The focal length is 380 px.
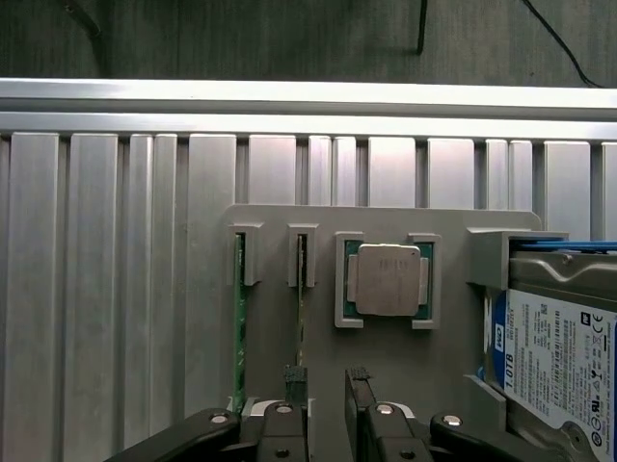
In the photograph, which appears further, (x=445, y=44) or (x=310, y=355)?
(x=445, y=44)

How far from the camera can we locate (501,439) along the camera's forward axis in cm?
9.2

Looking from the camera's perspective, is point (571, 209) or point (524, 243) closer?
point (524, 243)

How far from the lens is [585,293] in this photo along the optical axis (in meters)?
0.154

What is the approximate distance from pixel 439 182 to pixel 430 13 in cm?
112.1

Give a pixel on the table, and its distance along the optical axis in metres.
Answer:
(97, 290), 0.250 metres

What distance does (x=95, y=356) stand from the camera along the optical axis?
9.79 inches

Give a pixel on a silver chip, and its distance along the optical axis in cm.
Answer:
(388, 279), 23.0 cm

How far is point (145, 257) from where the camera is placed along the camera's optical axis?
0.251 meters

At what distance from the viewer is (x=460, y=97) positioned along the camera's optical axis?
256 millimetres

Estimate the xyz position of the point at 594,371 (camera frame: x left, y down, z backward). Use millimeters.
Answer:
(-113, 54, -148)

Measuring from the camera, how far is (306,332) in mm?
243

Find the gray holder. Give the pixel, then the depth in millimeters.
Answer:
(386,366), 243 millimeters

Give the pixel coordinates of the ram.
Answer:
(301, 319)

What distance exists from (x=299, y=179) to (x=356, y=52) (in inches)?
39.93

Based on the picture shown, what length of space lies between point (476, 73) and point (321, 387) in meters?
1.177

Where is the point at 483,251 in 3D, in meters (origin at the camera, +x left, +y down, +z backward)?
(-0.106, 0.010, -0.228)

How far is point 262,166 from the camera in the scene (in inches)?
9.95

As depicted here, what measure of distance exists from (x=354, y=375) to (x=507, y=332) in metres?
0.118

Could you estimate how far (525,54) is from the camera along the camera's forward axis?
1.140 m
